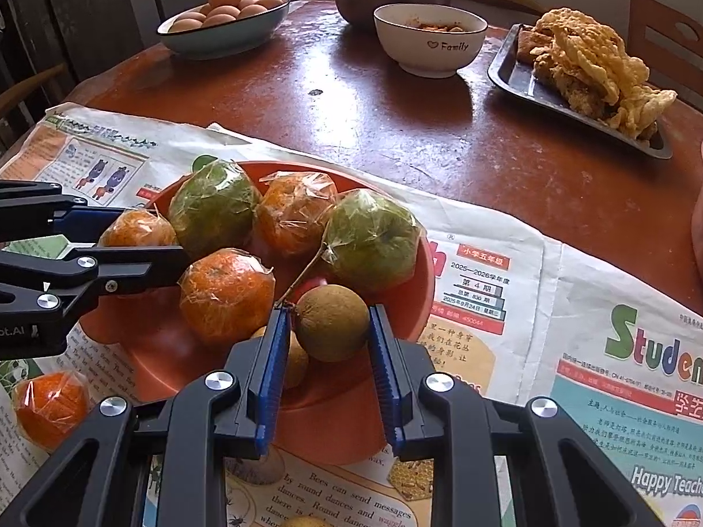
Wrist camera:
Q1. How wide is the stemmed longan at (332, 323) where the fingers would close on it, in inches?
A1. about 0.9 in

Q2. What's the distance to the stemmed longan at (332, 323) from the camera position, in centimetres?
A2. about 10.7 cm

